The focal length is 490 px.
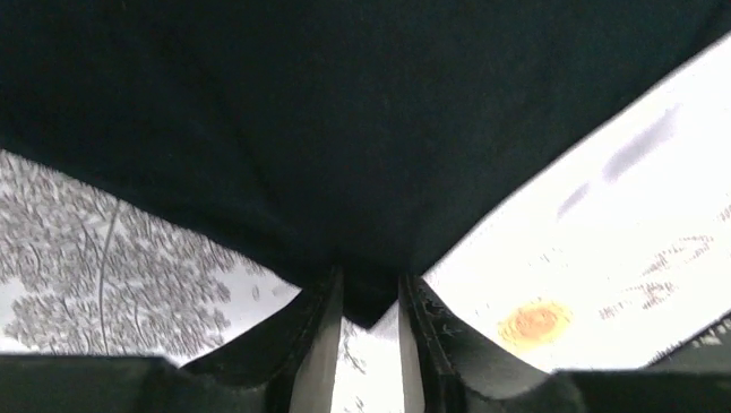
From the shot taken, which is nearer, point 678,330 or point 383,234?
point 383,234

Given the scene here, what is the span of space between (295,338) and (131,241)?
3.13 inches

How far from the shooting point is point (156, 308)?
164 mm

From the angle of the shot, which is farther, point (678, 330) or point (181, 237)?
point (678, 330)

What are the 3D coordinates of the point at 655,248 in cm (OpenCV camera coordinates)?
(9.3, 1.3, 15.2)

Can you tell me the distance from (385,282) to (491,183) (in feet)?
0.157

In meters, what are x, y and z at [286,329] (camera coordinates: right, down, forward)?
(-0.015, 0.024, 0.095)

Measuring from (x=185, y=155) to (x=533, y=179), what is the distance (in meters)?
0.094

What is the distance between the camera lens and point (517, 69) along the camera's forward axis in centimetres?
11.4

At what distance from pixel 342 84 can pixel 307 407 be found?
0.072 meters

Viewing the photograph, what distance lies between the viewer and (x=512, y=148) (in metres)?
0.128

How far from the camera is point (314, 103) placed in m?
0.119

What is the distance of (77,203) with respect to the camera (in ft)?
0.447

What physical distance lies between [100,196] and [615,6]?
0.137 m

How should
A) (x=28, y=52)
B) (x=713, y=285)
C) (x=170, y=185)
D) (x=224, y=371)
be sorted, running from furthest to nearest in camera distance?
(x=713, y=285), (x=170, y=185), (x=28, y=52), (x=224, y=371)

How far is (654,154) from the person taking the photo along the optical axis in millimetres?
130

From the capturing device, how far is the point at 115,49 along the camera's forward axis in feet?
0.361

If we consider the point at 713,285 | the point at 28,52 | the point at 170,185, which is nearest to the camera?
the point at 28,52

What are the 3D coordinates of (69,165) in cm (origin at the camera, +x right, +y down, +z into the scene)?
(-7.7, -1.1, 12.8)

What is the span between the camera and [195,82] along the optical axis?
11.5cm

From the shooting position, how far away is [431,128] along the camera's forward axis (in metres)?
0.123

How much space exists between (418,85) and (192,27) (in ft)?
0.169

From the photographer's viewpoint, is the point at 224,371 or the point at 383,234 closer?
the point at 224,371
